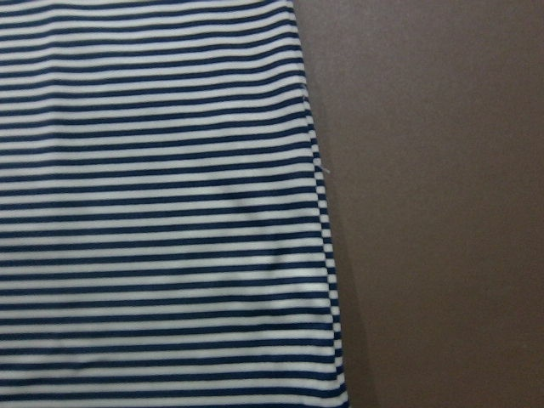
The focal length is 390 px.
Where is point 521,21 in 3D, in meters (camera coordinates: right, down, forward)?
(0.116, -0.085, 0.183)

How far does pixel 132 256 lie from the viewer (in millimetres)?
179

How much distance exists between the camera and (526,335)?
0.17m

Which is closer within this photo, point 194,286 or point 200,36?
point 194,286

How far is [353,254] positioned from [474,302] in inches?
2.18

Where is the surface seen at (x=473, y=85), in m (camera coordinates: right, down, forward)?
(0.092, -0.054, 0.180)

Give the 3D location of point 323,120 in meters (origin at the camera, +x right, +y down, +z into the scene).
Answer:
(0.023, -0.038, 0.182)

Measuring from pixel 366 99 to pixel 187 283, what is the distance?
0.12 m

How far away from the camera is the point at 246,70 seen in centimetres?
19.0

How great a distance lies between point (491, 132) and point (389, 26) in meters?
0.07

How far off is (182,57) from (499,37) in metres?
0.15

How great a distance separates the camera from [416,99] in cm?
18.0

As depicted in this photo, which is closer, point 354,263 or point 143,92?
point 354,263

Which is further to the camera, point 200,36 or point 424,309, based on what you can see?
point 200,36

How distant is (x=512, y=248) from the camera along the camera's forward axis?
0.17 metres

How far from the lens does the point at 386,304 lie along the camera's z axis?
0.558 ft

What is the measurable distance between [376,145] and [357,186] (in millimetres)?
21

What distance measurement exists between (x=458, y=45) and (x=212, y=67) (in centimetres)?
11.7

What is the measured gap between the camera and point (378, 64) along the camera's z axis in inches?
7.19

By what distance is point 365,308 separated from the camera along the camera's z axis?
0.17 metres

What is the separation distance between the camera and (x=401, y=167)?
177 mm
